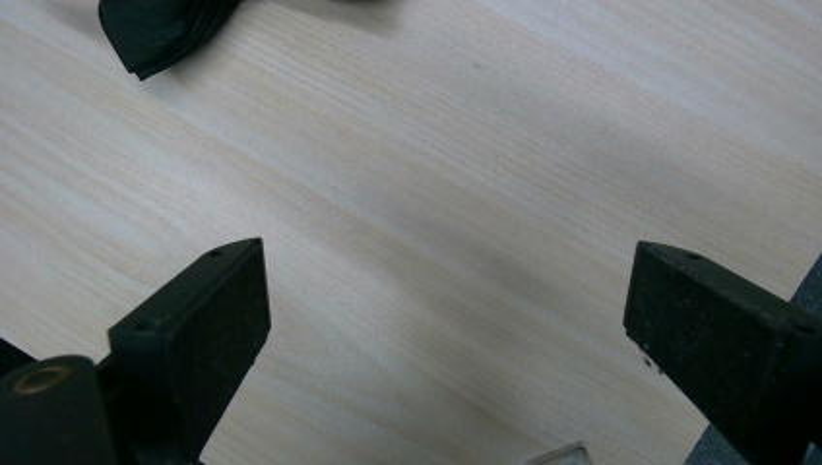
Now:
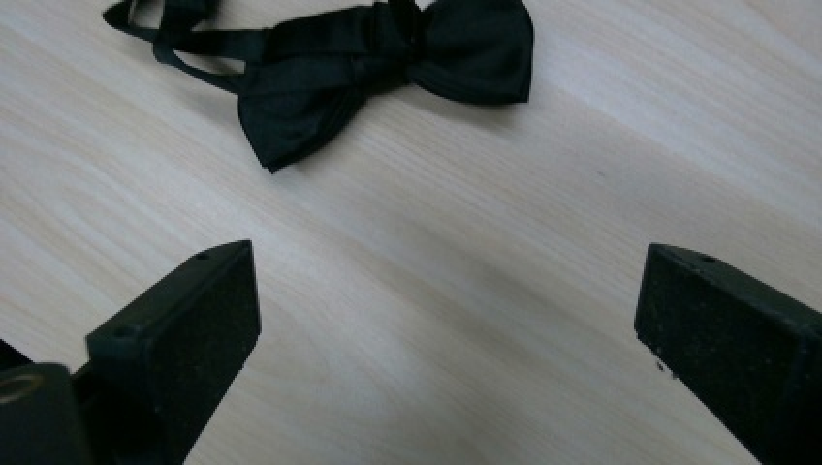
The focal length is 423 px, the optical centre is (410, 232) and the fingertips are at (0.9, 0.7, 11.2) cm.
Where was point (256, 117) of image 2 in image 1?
[118, 21]
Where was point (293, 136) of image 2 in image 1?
[157, 38]
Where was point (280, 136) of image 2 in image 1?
[141, 38]
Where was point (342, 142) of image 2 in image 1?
[216, 48]
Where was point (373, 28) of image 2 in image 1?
out of view
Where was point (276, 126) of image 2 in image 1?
[138, 29]
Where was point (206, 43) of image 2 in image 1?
out of view
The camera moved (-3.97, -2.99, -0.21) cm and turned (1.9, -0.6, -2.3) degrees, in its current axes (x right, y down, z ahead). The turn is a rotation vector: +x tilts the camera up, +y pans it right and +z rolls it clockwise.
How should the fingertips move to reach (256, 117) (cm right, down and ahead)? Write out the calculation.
Same point in image 1: (118, 21)
Lens distortion: small
With the camera's turn undone = (118, 21) rotated by (-1.9, 0.6, 2.3) degrees = (137, 29)
Disparity in x = 137 - 256 = -119 px
Pixels from centre = 137 - 410 = -273 px
Depth = (focal length * move right - pixels from centre * move ahead) / disparity = (423 * (-3.97) - (-273) * (-0.21)) / (-119) = (-1679.31 - 57.33) / (-119) = -1736.64 / (-119) = 14.6 cm
Right of the camera = (x - centre x) * depth / focal length = (256 - 410) * 14.6 / 423 = -5.3 cm
Down from the camera = (y - centre y) * depth / focal length = (117 - 232) * 14.6 / 423 = -4.0 cm
From the fingertips = (right, down, depth) - fingertips = (-5.3, -4.0, 14.6) - (0.9, 0.7, 11.2) = (-6.2, -4.7, 3.4) cm
Would closing now pinch that exact spot? no
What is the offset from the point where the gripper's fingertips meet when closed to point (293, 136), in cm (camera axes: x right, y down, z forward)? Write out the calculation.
Same point in image 1: (157, 38)
Lens distortion: small
With the camera's turn undone = (157, 38) rotated by (-1.9, 0.6, 2.3) degrees = (174, 46)
Disparity in x = 174 - 293 = -119 px
Pixels from centre = 174 - 410 = -236 px
Depth = (focal length * move right - pixels from centre * move ahead) / disparity = (423 * (-3.97) - (-236) * (-0.21)) / (-119) = (-1679.31 - 49.56) / (-119) = -1728.87 / (-119) = 14.5 cm
Right of the camera = (x - centre x) * depth / focal length = (293 - 410) * 14.5 / 423 = -4.0 cm
Down from the camera = (y - centre y) * depth / focal length = (136 - 232) * 14.5 / 423 = -3.3 cm
From the fingertips = (right, down, depth) - fingertips = (-4.0, -3.3, 14.5) - (0.9, 0.7, 11.2) = (-4.9, -4.0, 3.3) cm
Would closing now pinch that exact spot? no
